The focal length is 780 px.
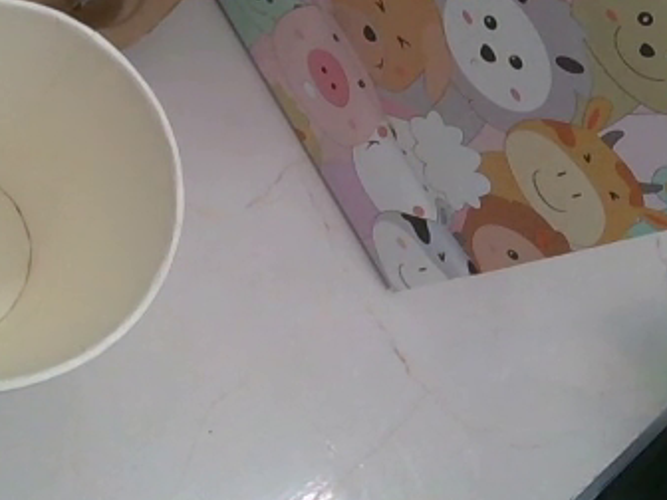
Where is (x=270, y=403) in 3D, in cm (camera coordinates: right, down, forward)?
(-2.8, 6.7, 35.5)

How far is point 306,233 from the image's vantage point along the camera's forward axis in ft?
1.25

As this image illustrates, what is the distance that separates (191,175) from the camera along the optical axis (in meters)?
0.35

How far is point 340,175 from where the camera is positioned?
371 mm

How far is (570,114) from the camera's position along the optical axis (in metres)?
0.25

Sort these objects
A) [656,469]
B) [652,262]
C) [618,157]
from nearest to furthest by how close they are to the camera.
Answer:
1. [618,157]
2. [656,469]
3. [652,262]

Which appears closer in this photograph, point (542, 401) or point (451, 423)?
point (451, 423)

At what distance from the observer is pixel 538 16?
9.46 inches

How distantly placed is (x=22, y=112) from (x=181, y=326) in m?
0.14

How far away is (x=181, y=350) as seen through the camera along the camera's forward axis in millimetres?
336

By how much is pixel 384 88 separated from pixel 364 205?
72mm

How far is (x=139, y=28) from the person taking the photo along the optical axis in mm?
290

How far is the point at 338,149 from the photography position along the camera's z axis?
14.26 inches

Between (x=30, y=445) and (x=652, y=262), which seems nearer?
(x=30, y=445)

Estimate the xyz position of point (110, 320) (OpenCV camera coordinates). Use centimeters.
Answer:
(-5.2, 1.6, 18.3)

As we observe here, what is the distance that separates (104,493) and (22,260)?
0.10 meters

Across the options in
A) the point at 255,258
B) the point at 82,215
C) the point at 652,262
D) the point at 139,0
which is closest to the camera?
the point at 82,215

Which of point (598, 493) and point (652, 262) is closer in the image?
point (598, 493)

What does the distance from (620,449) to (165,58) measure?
1.127 ft

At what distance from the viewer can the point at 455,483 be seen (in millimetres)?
404

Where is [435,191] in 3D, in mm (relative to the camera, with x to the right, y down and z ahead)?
(43, -25, 327)

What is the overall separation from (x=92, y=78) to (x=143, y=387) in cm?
16.4

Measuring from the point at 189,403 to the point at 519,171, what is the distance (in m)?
0.17
